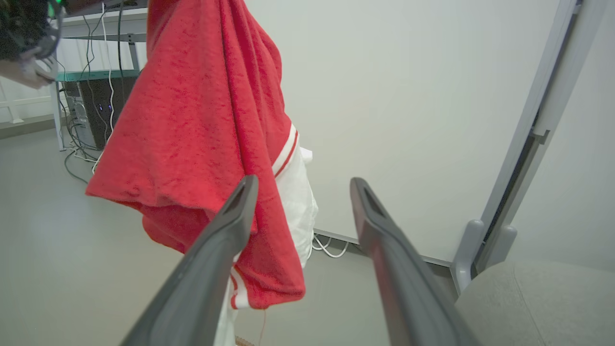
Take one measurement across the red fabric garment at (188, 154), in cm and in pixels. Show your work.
True span ≈ 12.7 cm
Edges: (101, 159), (293, 149)
Apparent span = √((293 − 101)² + (159 − 149)²) = 192 px
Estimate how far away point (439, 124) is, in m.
0.565
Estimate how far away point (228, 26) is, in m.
0.127
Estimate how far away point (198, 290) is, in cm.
6.2
